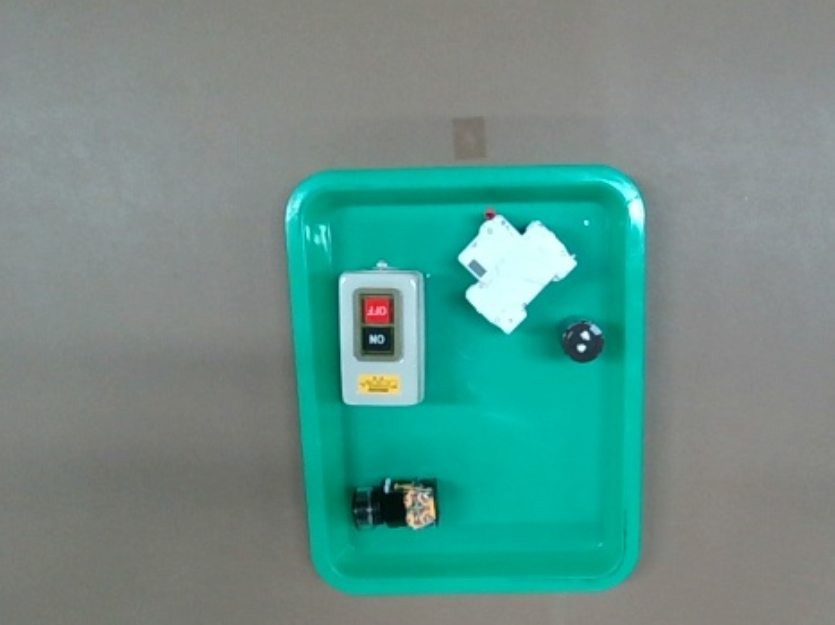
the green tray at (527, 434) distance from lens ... 56.5 cm.
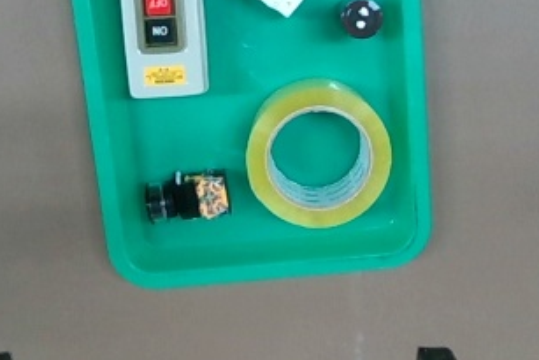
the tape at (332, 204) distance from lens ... 53.5 cm.
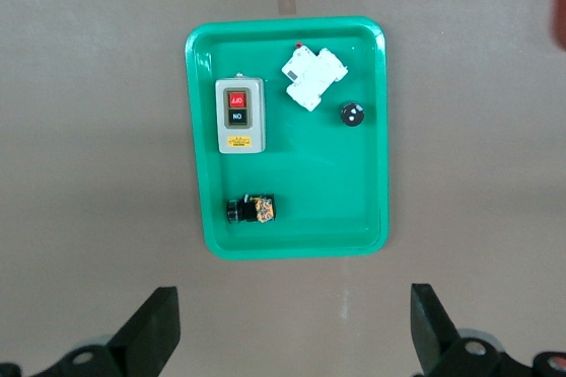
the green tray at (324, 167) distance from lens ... 57.0 cm.
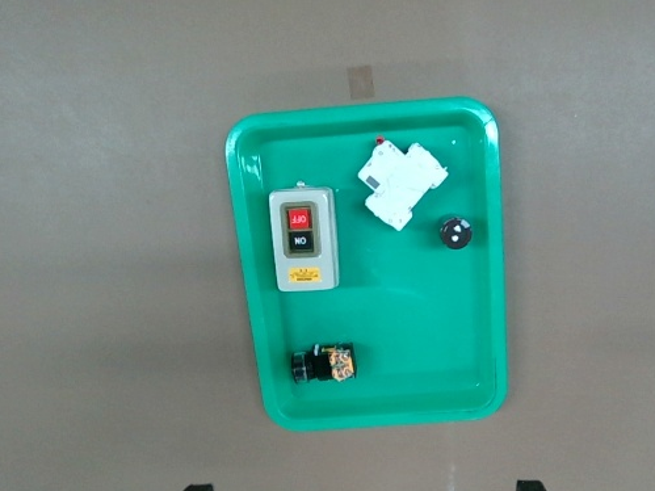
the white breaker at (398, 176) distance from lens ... 48.6 cm.
